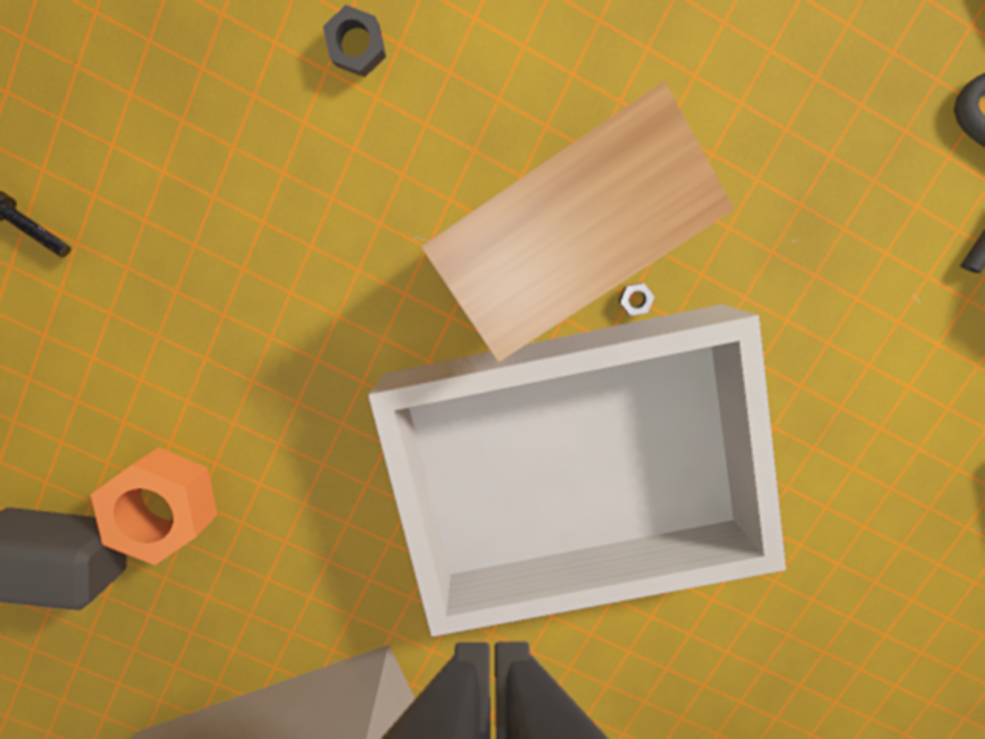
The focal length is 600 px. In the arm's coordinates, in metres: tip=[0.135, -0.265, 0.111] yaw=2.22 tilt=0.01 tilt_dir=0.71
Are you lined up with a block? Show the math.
Block: at (580, 224)
Going straight down, the gripper lands at: (489, 500)
Offset right in the picture ≈ 0.023 m
Offset up in the picture ≈ 0.097 m
Picture right, in the arm's axes = (cos(yaw), sin(yaw)) = (cos(2.22), sin(2.22)) = (-0.605, 0.797)
Picture up, in the arm's axes = (-sin(yaw), cos(yaw)) = (-0.797, -0.605)
Move = offset right * picture right + offset up * picture up = 0.023 * (-0.605, 0.797) + 0.097 * (-0.797, -0.605) = (-0.091, -0.040) m
New position = tip + move = (0.135, -0.265) + (-0.091, -0.040) = (0.044, -0.305) m
Distance to move = sqrt((-0.091)^2 + (-0.040)^2) = 0.099 m
Lined up (within 0.02 m)? 0.099 >= 0.02, so no
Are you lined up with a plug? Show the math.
Plug: at (54, 559)
Going straight down, the gripper lands at: (489, 500)
Offset right in the picture ≈ -0.143 m
Offset up in the picture ≈ -0.007 m
Picture right, in the arm's axes = (cos(yaw), sin(yaw)) = (cos(2.22), sin(2.22)) = (-0.605, 0.797)
Picture up, in the arm's axes = (-sin(yaw), cos(yaw)) = (-0.797, -0.605)
Move = offset right * picture right + offset up * picture up = -0.143 * (-0.605, 0.797) + (-0.007) * (-0.797, -0.605) = (0.092, -0.110) m
New position = tip + move = (0.135, -0.265) + (0.092, -0.110) = (0.227, -0.375) m
Distance to move = sqrt(0.092^2 + (-0.110)^2) = 0.143 m
Lined up (within 0.02 m)? 0.143 >= 0.02, so no
